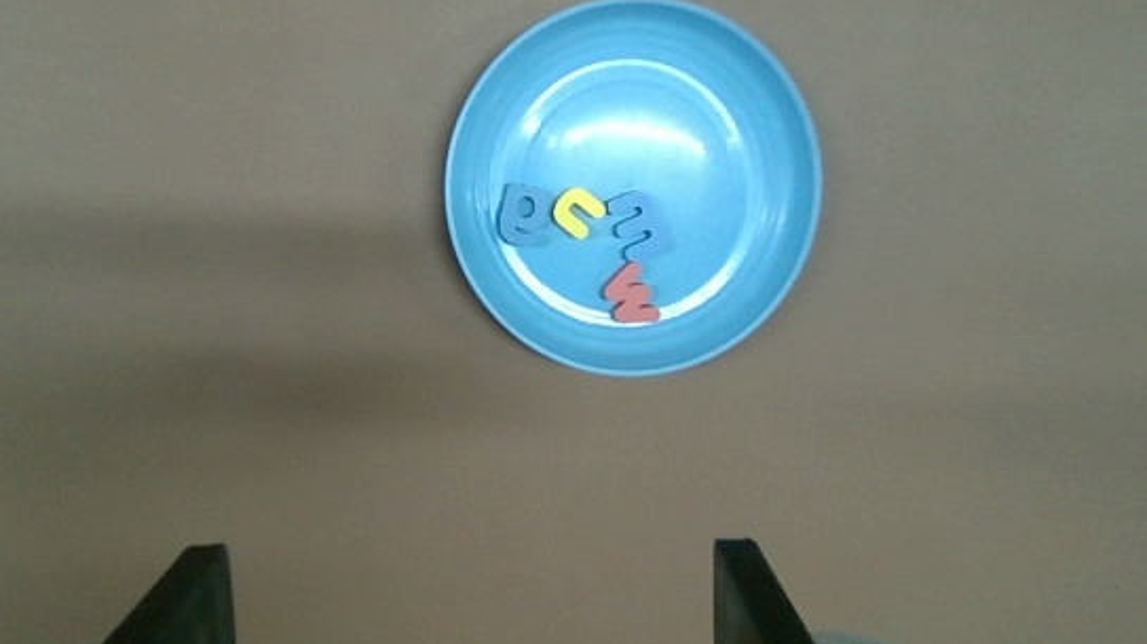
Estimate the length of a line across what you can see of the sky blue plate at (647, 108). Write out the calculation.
Actual span ~ 19.5 cm
Edge pixels: (446, 185), (820, 185)
Span in the image = 820 - 446 = 374 px
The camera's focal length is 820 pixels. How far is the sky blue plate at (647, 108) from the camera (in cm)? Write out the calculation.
Depth = focal length * actual span / span in the image = 820 * 19.5 / 374 = 42.8 cm
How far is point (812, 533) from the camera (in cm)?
48.1
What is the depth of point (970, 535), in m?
0.49
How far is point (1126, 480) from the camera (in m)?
0.49
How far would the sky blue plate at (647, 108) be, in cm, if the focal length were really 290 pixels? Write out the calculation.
Depth = focal length * actual span / span in the image = 290 * 19.5 / 374 = 15.1 cm
